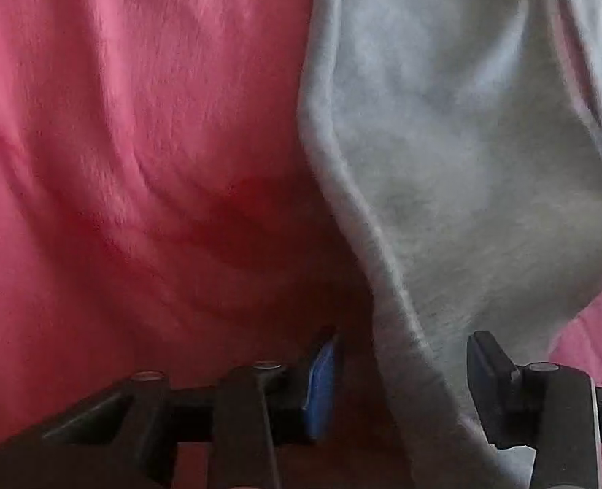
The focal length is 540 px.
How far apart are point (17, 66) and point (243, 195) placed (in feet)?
0.288

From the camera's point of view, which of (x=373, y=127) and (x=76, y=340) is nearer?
(x=76, y=340)

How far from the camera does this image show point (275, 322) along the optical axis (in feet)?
0.620

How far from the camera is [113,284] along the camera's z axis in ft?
0.524

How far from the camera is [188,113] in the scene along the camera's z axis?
17.9 centimetres

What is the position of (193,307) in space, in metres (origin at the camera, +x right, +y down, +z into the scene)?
(-0.035, 0.020, 0.174)

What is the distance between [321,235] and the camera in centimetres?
20.1

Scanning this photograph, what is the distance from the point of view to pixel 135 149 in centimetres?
16.6

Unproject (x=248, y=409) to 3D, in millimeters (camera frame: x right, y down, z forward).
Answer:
(-10, 28, 91)

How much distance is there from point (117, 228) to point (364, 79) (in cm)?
11.5

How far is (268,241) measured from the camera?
19.1 cm

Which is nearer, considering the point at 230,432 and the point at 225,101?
the point at 230,432

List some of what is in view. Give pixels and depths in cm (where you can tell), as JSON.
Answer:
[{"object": "grey sweat garment", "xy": [446, 25]}, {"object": "pink fleece blanket", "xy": [38, 63], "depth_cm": 14.8}]

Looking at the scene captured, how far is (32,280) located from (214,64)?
9.7 cm

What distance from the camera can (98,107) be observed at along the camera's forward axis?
0.522ft

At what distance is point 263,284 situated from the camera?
0.189 meters

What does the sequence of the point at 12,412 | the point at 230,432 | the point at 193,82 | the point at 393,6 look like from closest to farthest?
the point at 230,432 → the point at 12,412 → the point at 193,82 → the point at 393,6

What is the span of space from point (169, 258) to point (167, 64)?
65 mm
